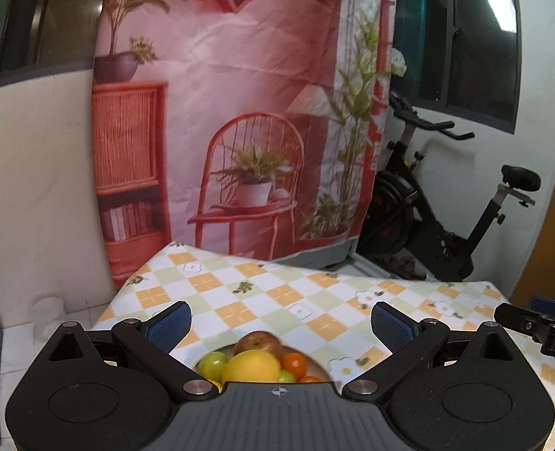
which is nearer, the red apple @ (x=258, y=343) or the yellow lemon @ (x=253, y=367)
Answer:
yellow lemon
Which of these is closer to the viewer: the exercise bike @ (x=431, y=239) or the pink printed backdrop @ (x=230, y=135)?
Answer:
pink printed backdrop
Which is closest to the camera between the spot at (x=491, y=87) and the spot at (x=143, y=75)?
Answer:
spot at (x=143, y=75)
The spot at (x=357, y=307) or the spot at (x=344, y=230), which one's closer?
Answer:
spot at (x=357, y=307)
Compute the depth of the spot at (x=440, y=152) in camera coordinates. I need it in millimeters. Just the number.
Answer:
1400
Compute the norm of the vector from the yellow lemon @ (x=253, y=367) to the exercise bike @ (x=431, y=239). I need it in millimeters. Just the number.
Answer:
1302
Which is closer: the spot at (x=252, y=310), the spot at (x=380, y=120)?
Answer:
spot at (x=252, y=310)
